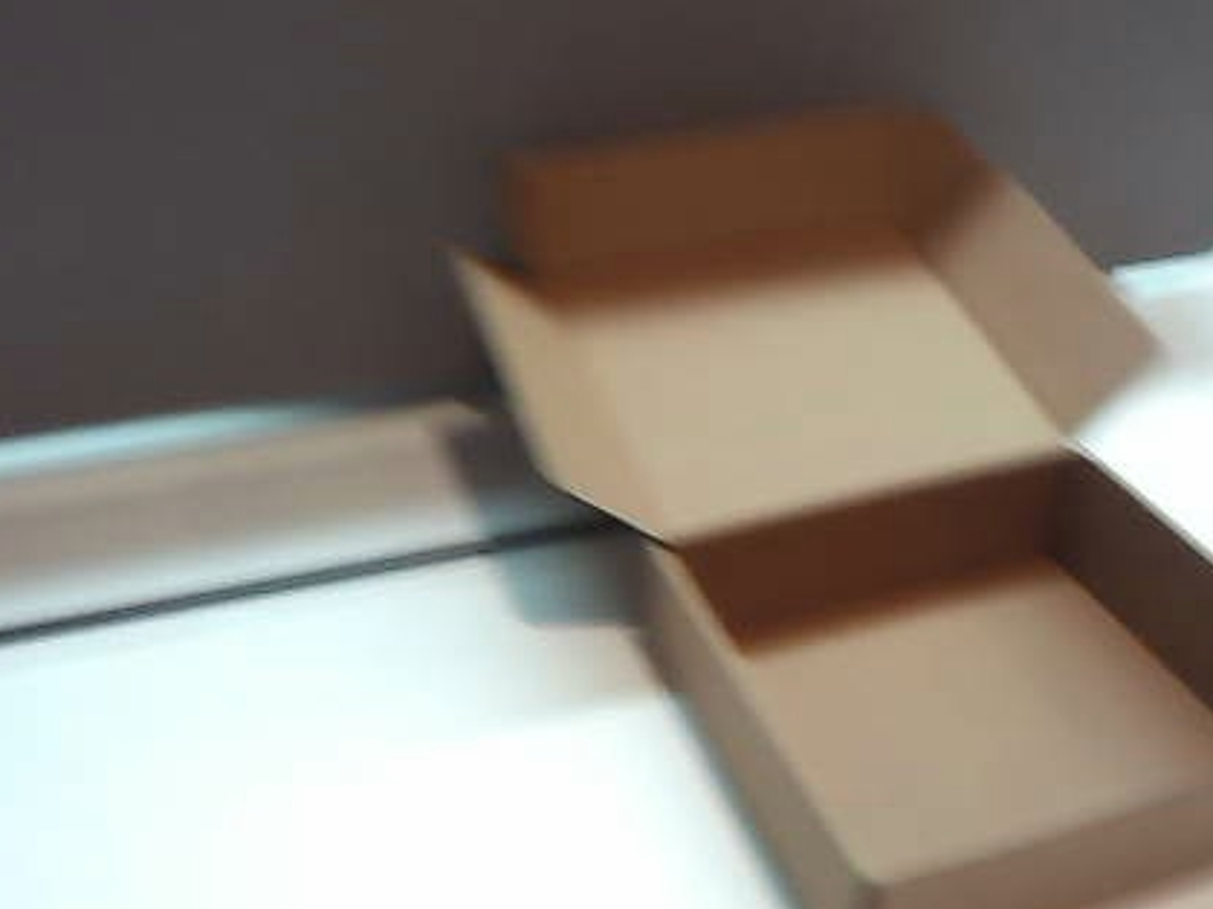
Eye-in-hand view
**For a 16 cm opening, is the box narrow enough?**
No

**At what distance from the camera does the box appear? (in cm) Use a full sentence.**
In camera coordinates, the box has a depth of 63.7 cm.

